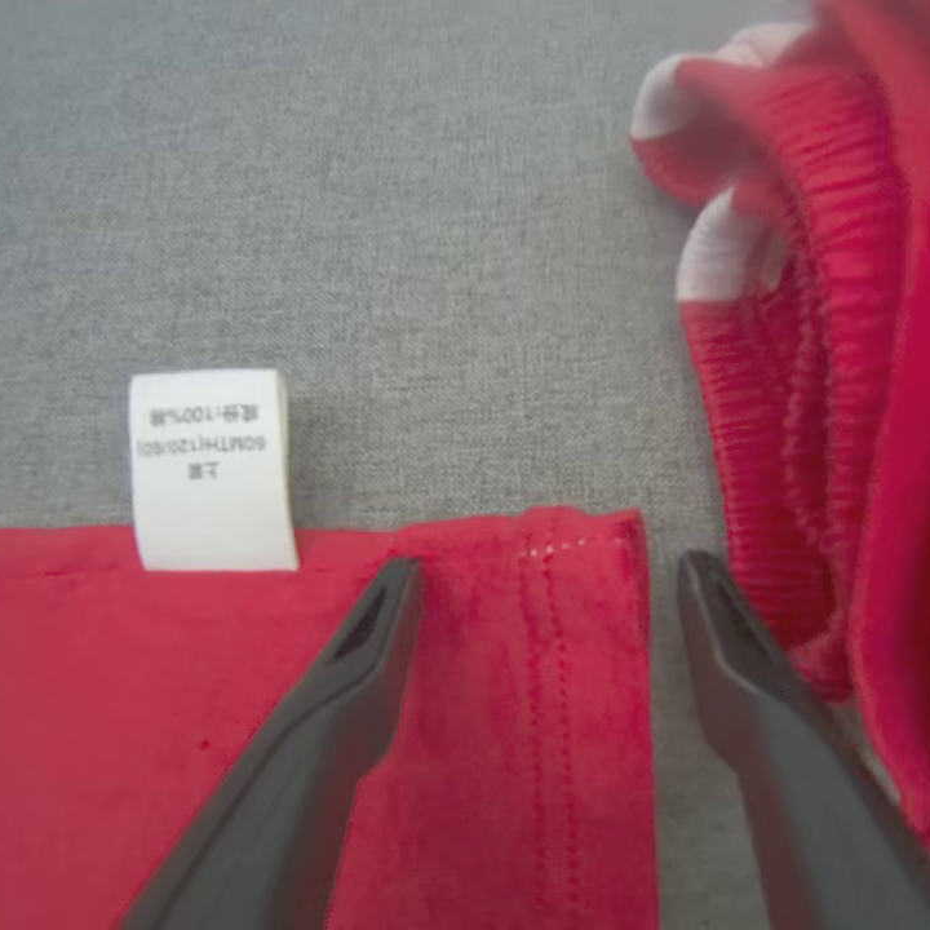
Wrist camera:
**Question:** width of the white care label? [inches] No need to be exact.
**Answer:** 1 inch

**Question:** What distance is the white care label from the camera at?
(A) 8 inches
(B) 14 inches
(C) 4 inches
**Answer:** (C)

